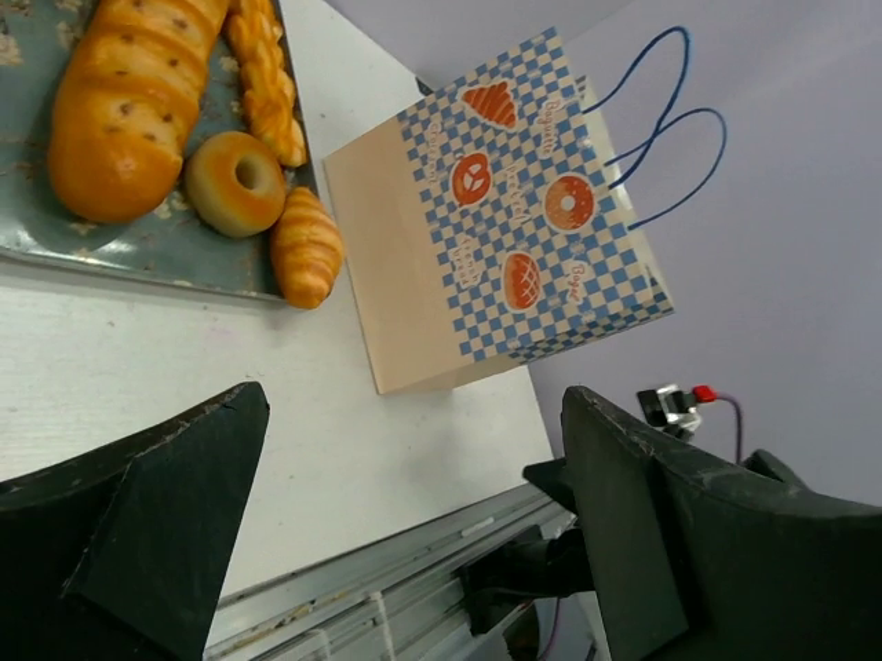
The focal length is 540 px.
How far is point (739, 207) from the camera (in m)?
0.794
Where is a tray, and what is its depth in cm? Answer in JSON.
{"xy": [167, 247], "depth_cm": 40.5}
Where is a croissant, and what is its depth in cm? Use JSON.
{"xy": [308, 254], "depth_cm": 46.3}
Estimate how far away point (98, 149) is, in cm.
32.7
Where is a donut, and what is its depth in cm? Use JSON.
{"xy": [234, 179], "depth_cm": 43.2}
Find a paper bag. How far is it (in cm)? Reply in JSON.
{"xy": [498, 260], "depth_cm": 50.5}
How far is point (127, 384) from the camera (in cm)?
35.2
